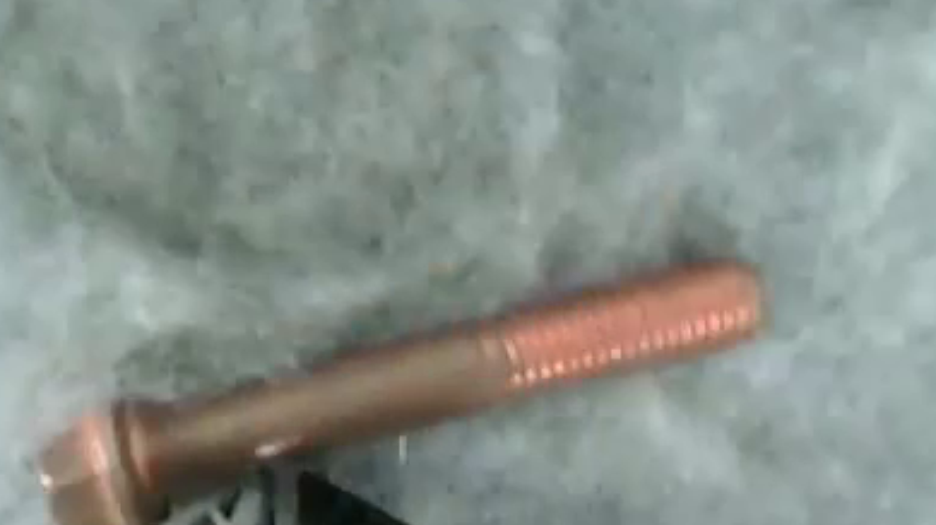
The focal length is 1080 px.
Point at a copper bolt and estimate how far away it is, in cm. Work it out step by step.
Position in the image: (393, 386)
Edge pixels: (45, 492), (757, 279)
Size in pixels = √((757 - 45)² + (492 - 279)²) = 743 px
True size ≈ 8.5 cm
Distance from the camera = focal length · true size / size in pixels = 1080 · 8.5 / 743 = 12.4 cm
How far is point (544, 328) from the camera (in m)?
0.122
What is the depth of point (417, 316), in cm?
12.7
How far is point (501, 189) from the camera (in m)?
0.122
